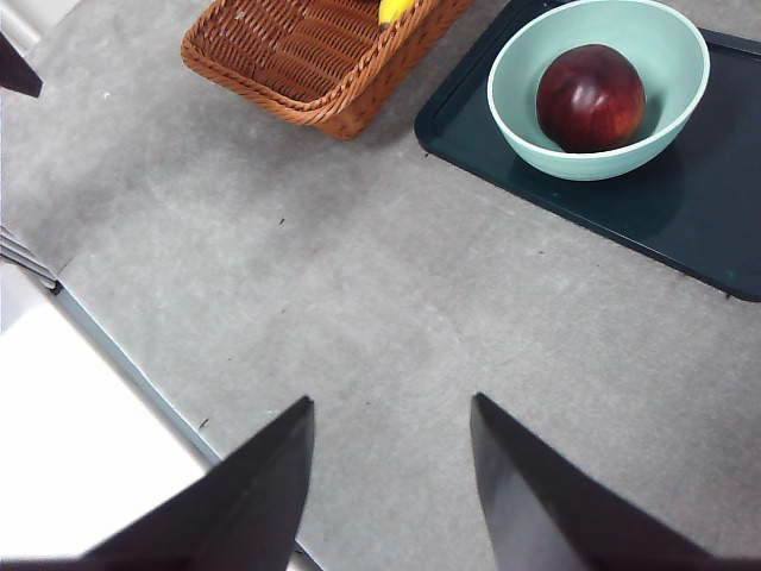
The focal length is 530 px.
What lateral offset separates the green bowl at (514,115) from the gripper's fingertips?
8.0 cm right.
The green bowl relative to the end effector axis, up/down, as seen from the wrist camera?
4.8 cm up.
How far apart sideways are the gripper tips and the plum, and in what direction?
11.4 cm right.
Determine whether the dark tray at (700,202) is within 40 cm of the end-effector fingertips.
Yes.
What's the vertical misalignment between the gripper heading and the plum, seen in the wrist cam?
6.1 cm up.
Quick one: depth of the plum?
30.5 cm.
